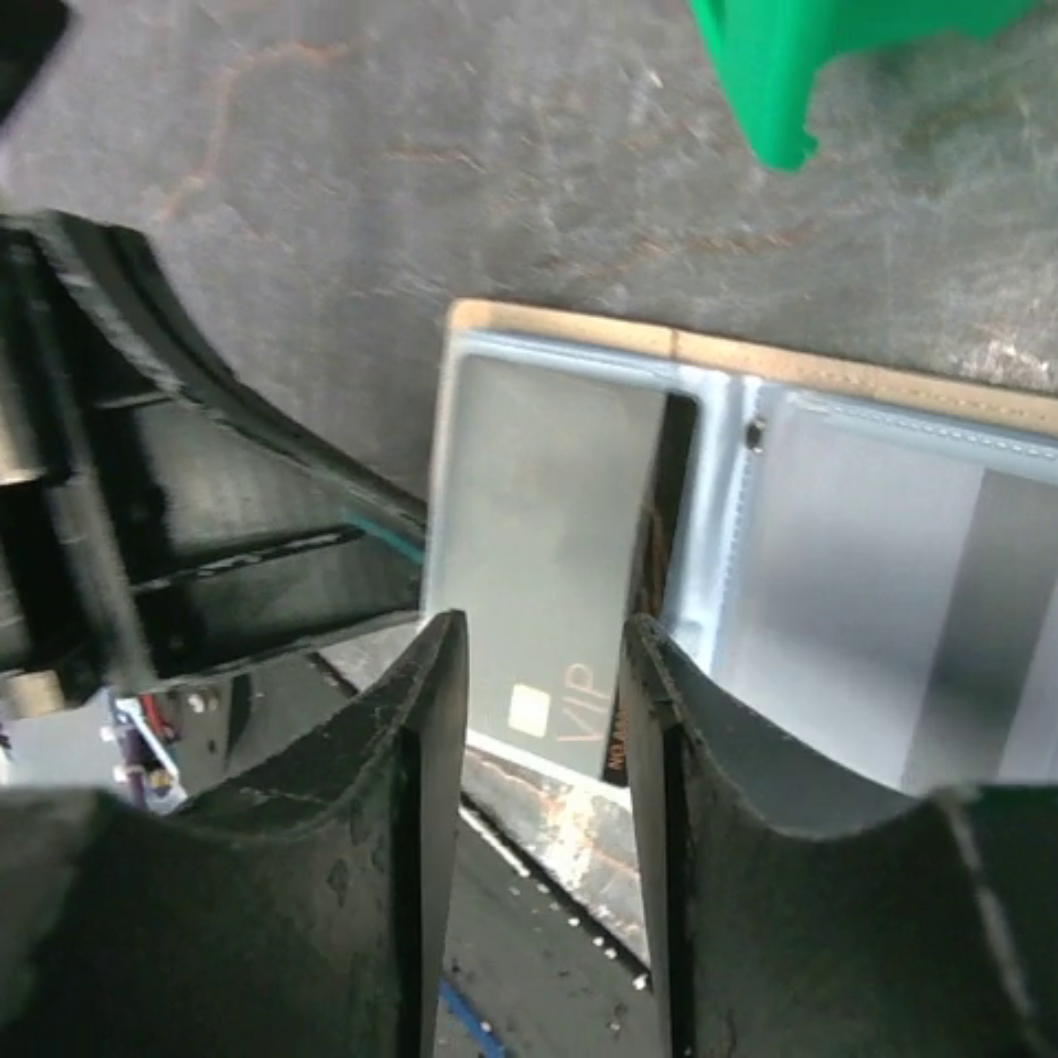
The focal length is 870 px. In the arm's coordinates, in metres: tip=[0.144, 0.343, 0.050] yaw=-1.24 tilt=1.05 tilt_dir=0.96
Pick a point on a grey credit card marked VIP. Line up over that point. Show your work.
Grey credit card marked VIP: pixel (547, 532)
Going straight down, the gripper lands at: (657, 608)
Error right in the picture ≈ -0.025 m
Error up in the picture ≈ 0.014 m
Picture right, in the arm's axes = (cos(yaw), sin(yaw)) = (cos(-1.24), sin(-1.24)) = (0.325, -0.946)
Picture up, in the arm's axes = (-sin(yaw), cos(yaw)) = (0.946, 0.325)
Move = error right × picture right + error up × picture up = -0.025 × (0.325, -0.946) + 0.014 × (0.946, 0.325) = (0.005, 0.028) m
New position = tip + move = (0.144, 0.343) + (0.005, 0.028) = (0.149, 0.371) m
Length of the move = √(0.005² + 0.028²) = 0.028 m
Lined up to begin with (within 0.02 m)? 0.028 ≥ 0.02, so no
